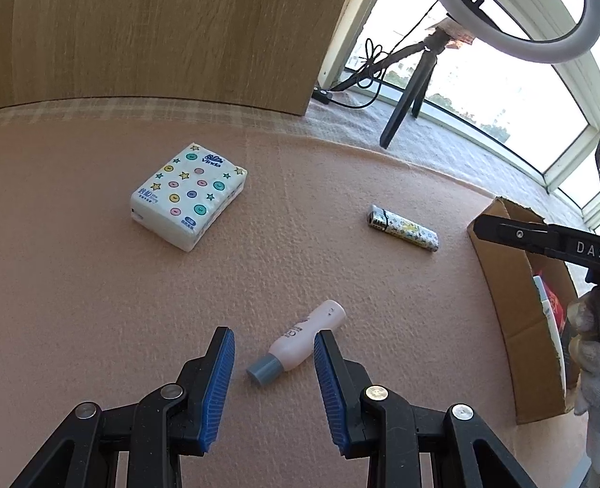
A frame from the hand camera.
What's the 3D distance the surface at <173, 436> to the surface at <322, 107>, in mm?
398
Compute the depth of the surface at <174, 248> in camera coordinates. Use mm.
187
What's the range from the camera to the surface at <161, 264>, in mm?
177
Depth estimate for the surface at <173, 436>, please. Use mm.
57
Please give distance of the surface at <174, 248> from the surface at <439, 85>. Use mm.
585
